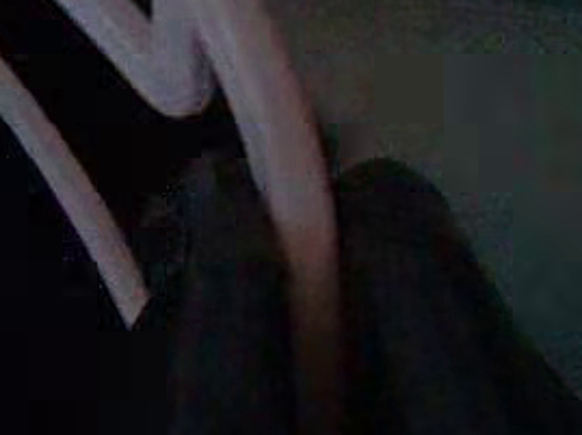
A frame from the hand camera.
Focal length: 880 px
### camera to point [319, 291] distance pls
Looks like 7.4 centimeters.

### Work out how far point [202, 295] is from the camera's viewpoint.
Somewhere near 6.7 centimeters.

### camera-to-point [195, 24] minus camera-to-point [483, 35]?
-41.2 centimeters, approximately.

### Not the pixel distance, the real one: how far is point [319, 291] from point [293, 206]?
I'd say 0.8 centimeters.

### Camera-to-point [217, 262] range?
Depth: 6.9 centimeters.

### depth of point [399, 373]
It's about 6.5 centimeters away.

